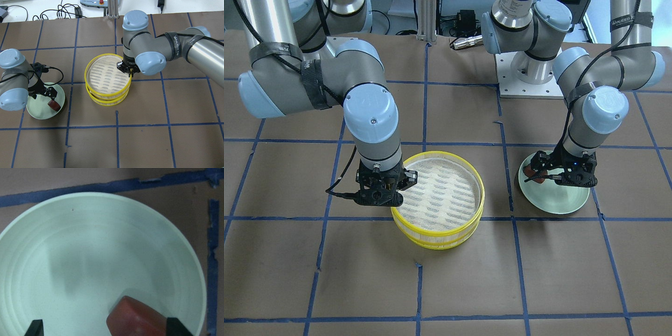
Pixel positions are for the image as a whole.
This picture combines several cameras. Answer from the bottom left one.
I'm the arm. In my wrist camera, how far is the bun @ (138, 330) above or below where I'm pointing?
Down: 1.2 centimeters.
How far ahead of the fingertips, in the direction they point, is the bun @ (138, 330)?
1.3 centimeters.
how far left-right is the bun @ (138, 330) relative to the hand
Options: left: 3.2 centimeters | right: 3.2 centimeters
right: 3.2 centimeters
